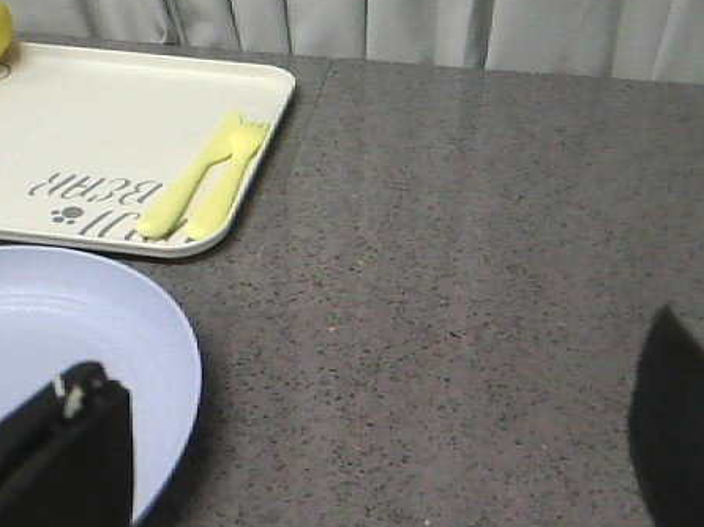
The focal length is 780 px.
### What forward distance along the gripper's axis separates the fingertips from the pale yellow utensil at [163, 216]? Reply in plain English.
Along the gripper's pointing direction, the pale yellow utensil at [163, 216] lies ahead of the fingertips by 36.3 centimeters.

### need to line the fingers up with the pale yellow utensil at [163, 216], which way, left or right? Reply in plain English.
To line up with the pale yellow utensil at [163, 216], the gripper must shift left.

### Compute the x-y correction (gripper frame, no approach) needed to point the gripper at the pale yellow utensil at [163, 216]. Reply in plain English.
The alignment correction needed for the pale yellow utensil at [163, 216] in the gripper's own frame is 13.1 centimeters to the left and 11.5 centimeters down.

